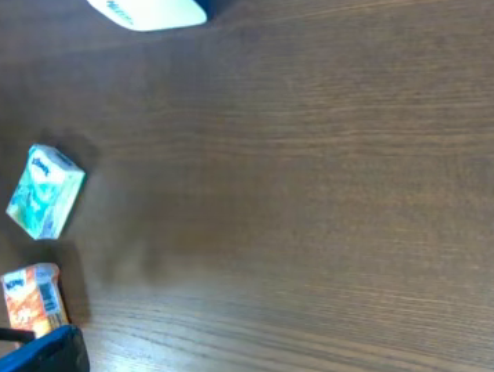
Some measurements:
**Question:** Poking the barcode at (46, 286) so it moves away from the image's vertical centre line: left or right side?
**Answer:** Right.

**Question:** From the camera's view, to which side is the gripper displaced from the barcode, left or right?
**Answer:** Right.

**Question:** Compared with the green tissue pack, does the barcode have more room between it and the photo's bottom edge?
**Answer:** No.

